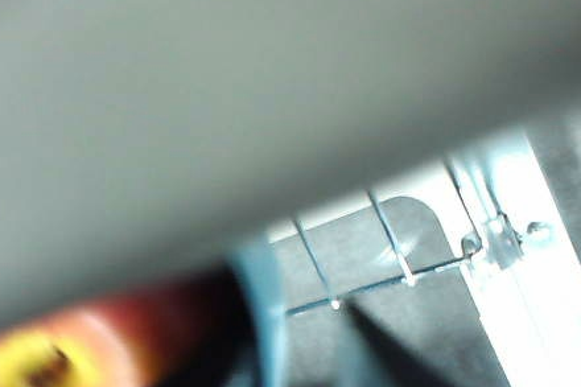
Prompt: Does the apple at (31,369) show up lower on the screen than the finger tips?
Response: yes

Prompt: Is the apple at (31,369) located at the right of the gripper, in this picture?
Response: no

